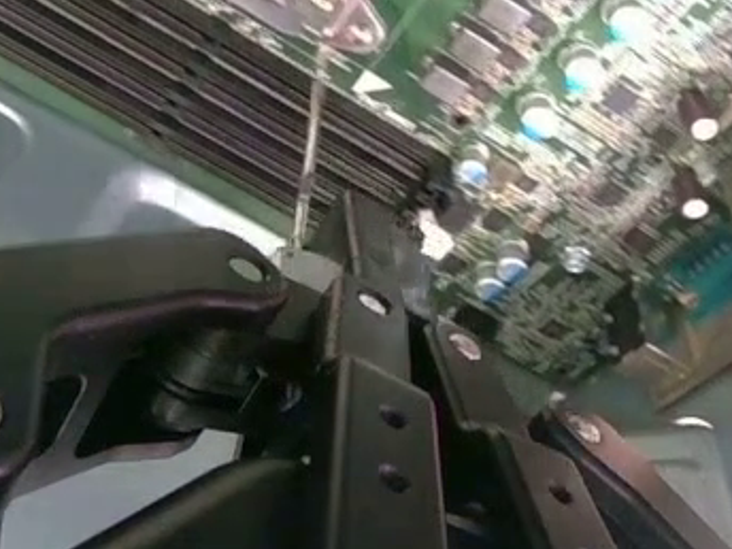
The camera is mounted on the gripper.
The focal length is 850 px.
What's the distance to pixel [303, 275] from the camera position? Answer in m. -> The depth is 0.131 meters.
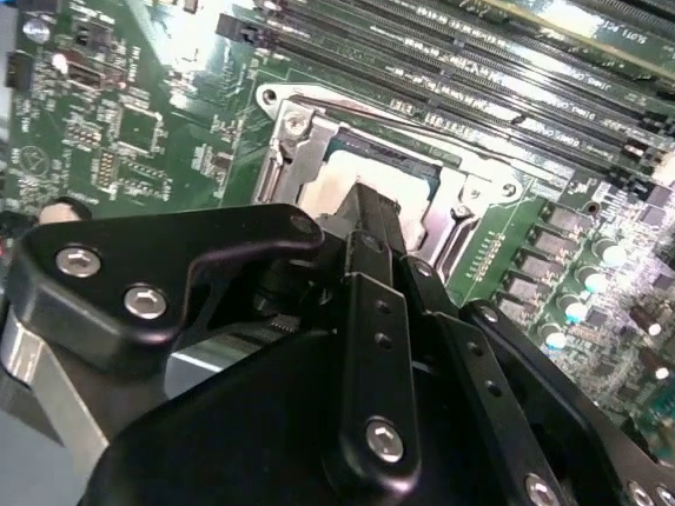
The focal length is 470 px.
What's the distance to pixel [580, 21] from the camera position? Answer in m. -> The depth is 0.147 meters.
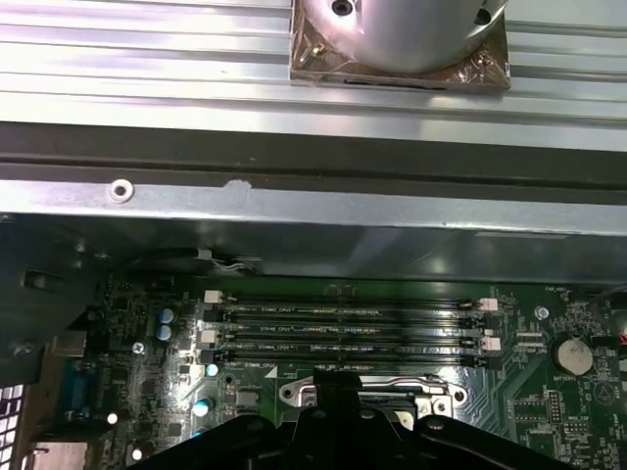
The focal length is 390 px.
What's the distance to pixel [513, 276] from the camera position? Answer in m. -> The depth is 0.206 meters.
